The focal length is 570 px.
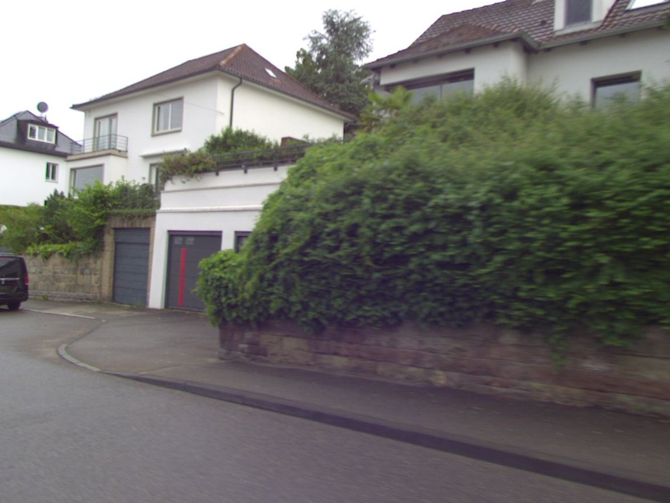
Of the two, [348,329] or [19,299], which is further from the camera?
[19,299]

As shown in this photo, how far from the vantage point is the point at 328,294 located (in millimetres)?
6901

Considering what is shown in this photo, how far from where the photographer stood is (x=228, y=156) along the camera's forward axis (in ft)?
66.2

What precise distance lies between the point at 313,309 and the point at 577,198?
128 inches

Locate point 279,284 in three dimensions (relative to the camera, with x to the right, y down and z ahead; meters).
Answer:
(-0.72, 0.41, 7.25)

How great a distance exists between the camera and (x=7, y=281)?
59.1 ft

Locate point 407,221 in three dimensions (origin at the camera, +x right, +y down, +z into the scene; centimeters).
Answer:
(76, -31, 611)

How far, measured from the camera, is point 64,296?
2221 centimetres

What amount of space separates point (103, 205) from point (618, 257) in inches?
764

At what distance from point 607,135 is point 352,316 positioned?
3194 mm

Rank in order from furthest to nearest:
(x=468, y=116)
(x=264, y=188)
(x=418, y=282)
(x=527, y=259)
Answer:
1. (x=264, y=188)
2. (x=468, y=116)
3. (x=418, y=282)
4. (x=527, y=259)

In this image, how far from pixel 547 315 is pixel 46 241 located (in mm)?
25251

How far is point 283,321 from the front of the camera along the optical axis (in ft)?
24.9

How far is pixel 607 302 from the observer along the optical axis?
5207mm

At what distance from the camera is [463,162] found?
599 cm

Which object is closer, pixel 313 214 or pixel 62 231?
pixel 313 214

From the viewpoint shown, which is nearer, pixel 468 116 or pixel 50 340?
pixel 468 116

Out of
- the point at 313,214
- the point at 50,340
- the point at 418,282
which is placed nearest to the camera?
the point at 418,282

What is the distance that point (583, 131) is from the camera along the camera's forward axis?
19.7ft

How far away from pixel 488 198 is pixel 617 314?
1.47 meters

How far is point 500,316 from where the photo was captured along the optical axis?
5.82m

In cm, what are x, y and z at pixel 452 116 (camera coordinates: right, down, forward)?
(183, -205, 909)

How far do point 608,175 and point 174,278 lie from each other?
15.1 meters
